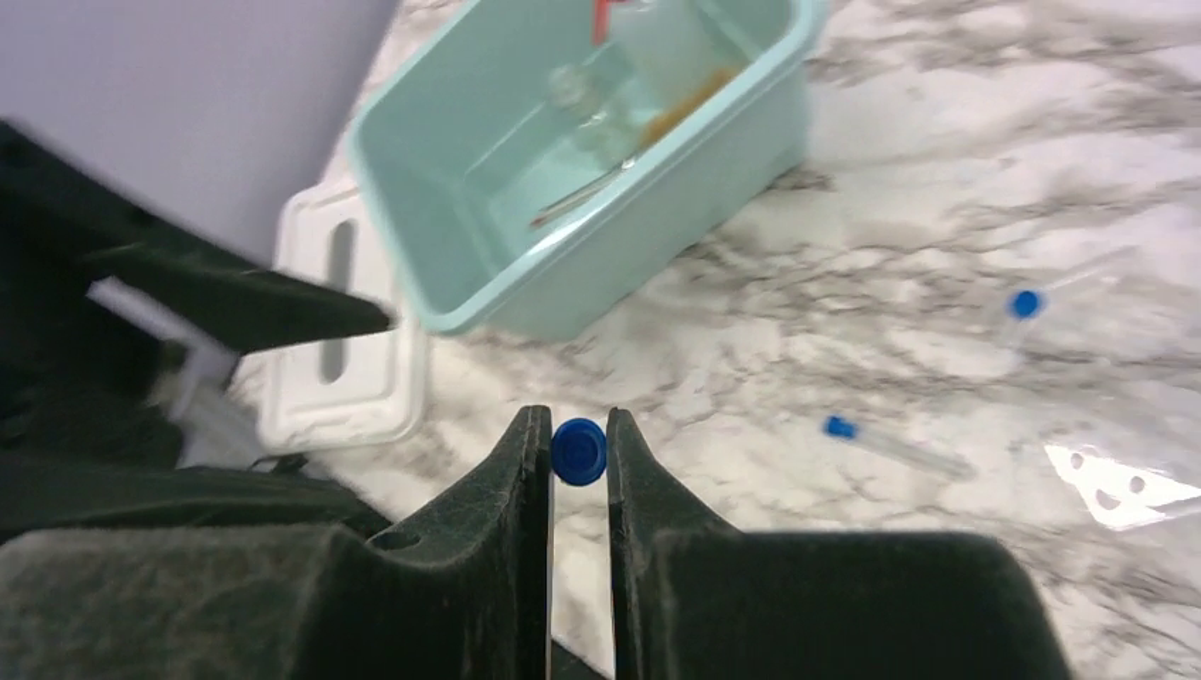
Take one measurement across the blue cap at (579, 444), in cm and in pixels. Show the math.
Actual size ≈ 1.5 cm
Endpoints: (579, 418), (579, 486)
Size in the image = 486 - 418 = 68 px
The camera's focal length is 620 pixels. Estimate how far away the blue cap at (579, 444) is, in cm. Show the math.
Distance = focal length × actual size / size in the image = 620 × 1.5 / 68 = 13.7 cm
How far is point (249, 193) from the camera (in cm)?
68.5
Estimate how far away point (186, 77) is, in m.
0.60
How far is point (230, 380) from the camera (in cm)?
70.2
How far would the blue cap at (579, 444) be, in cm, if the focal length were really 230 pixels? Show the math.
Distance = focal length × actual size / size in the image = 230 × 1.5 / 68 = 5.1 cm
